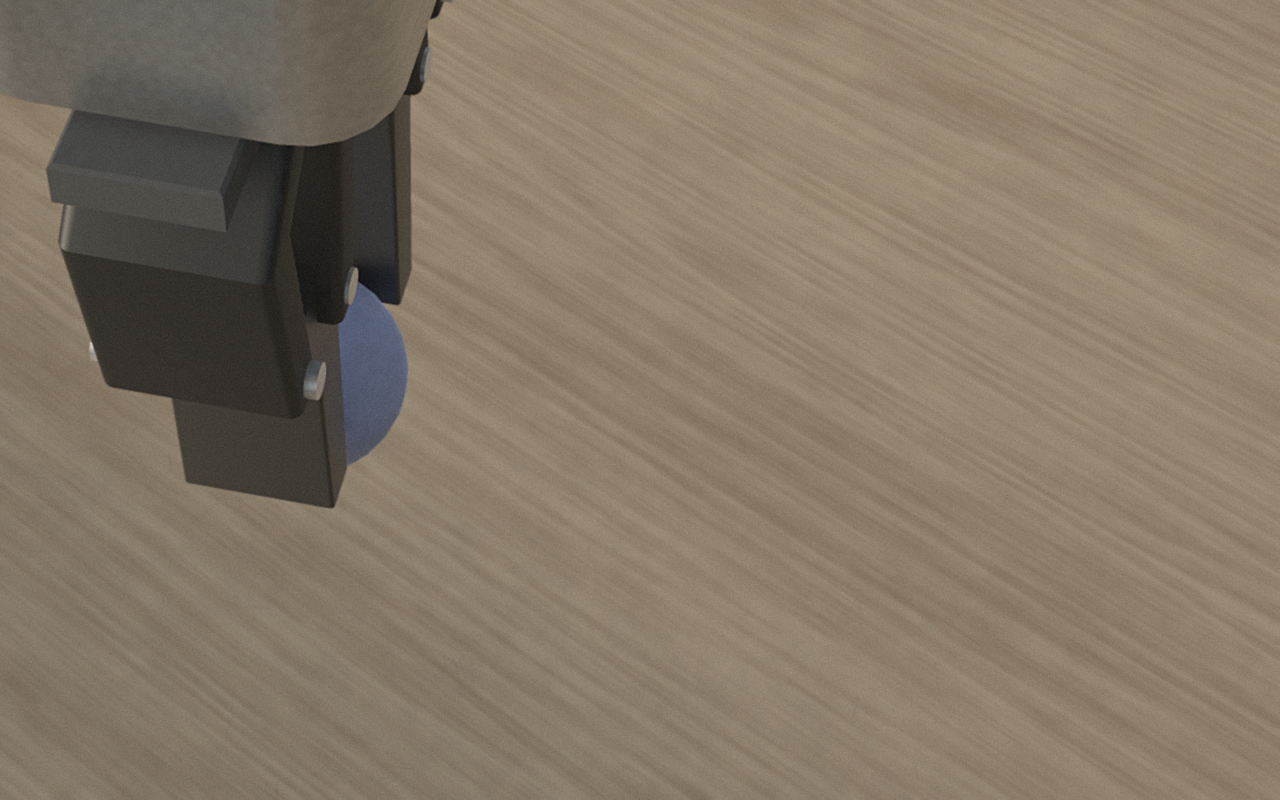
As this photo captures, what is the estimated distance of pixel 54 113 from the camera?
1.785m

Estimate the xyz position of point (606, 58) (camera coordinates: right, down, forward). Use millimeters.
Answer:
(-21, -210, 1826)

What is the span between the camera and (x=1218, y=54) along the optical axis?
182.9 centimetres

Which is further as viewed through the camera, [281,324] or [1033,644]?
[1033,644]

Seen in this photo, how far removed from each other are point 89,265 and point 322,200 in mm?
32

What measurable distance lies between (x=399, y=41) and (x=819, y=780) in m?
1.124

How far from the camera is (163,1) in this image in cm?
29.0

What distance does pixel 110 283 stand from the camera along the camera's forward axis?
324 millimetres

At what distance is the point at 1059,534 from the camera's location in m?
1.520

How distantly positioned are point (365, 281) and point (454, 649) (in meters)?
1.066

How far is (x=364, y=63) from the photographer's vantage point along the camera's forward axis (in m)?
0.297

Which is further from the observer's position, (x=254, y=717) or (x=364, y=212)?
(x=254, y=717)

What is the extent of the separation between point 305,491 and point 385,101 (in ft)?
0.301

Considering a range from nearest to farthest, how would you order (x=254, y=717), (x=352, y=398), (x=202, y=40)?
(x=202, y=40) → (x=352, y=398) → (x=254, y=717)

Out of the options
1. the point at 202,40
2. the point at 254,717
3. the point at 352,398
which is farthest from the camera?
the point at 254,717

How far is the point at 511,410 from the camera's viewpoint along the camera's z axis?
159.0 cm

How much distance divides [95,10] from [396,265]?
11.3 centimetres

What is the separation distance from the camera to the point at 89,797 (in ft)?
4.567

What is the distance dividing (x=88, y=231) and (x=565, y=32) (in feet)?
5.060

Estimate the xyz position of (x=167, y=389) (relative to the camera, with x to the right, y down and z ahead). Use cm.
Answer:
(-5.5, -0.1, 34.5)

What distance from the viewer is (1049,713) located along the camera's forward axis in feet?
4.691

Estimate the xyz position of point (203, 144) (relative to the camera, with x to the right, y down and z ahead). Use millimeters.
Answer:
(-45, -26, 305)
